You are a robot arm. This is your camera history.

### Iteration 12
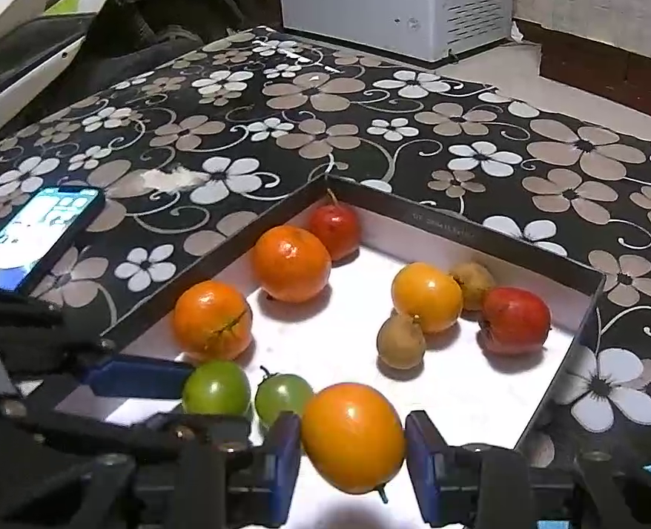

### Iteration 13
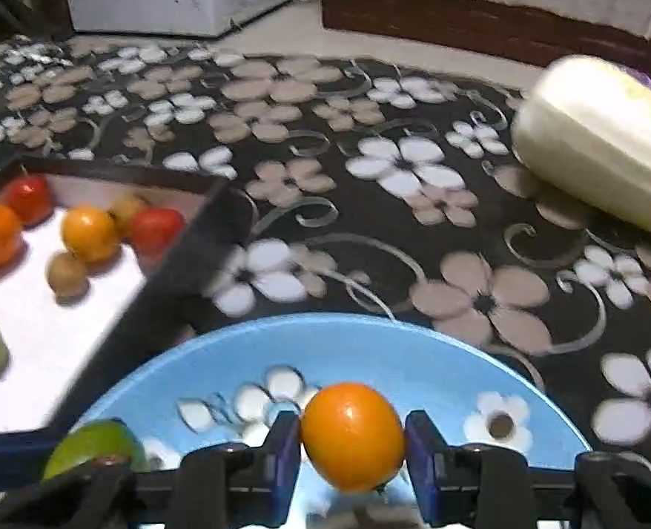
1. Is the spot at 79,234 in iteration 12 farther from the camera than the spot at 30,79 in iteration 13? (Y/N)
N
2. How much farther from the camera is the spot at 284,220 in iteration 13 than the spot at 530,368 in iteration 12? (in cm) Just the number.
7.3
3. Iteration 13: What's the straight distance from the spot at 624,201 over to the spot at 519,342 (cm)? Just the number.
11.8
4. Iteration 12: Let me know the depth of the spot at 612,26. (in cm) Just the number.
142.8
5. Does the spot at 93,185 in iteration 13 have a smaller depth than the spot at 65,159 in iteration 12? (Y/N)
Y
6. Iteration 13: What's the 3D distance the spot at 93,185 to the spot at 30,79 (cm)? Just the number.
34.8
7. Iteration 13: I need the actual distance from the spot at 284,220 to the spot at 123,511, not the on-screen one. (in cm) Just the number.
25.5
